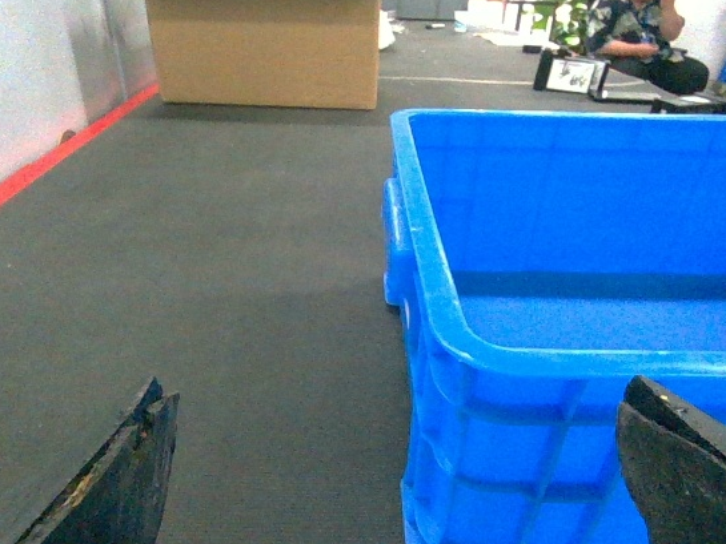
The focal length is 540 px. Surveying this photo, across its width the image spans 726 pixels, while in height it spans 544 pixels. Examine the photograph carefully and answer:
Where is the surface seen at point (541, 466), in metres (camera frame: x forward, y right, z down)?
(0.227, 0.075, 0.082)

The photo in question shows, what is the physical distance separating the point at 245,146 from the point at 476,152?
21.39 inches

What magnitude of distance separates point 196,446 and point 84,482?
1.029 ft

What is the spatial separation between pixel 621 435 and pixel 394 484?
26.4 centimetres

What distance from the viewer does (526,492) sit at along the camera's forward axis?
0.768 feet

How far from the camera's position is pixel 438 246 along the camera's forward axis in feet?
0.874

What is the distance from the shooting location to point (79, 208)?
0.692 meters

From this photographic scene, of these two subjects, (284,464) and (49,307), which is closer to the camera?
(284,464)

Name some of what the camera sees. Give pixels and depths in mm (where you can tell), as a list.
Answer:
- dark floor [220,281]: 546 mm
- cardboard carton [265,33]

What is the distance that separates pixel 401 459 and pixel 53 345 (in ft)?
1.016

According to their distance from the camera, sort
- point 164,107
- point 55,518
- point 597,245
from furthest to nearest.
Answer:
1. point 164,107
2. point 597,245
3. point 55,518

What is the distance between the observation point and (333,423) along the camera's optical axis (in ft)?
1.263

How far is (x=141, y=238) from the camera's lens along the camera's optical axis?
622 millimetres

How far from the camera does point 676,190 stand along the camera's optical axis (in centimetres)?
50.5

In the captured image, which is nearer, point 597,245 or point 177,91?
point 597,245

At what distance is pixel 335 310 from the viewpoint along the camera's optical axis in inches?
19.88

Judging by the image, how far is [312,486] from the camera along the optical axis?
0.340m

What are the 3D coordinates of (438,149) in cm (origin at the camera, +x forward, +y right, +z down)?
(47.9, 6.7, -10.8)
